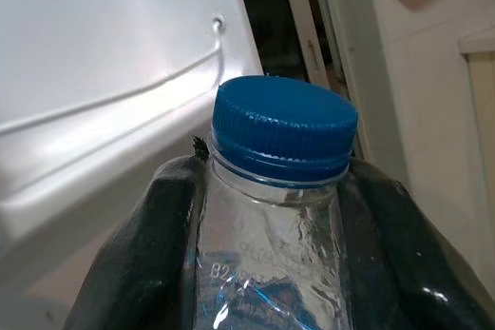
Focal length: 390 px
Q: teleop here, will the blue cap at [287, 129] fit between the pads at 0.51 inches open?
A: No
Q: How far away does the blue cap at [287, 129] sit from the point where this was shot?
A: 6.8 centimetres
